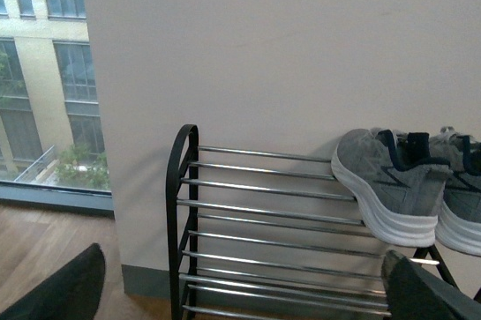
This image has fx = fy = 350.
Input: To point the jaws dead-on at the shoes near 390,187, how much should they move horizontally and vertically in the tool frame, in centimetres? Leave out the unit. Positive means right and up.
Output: (19.5, -13.1)
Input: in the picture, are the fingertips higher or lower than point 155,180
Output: lower
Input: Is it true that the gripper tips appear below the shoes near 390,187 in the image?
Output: yes
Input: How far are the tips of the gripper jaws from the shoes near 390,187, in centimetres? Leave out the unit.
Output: 35.0
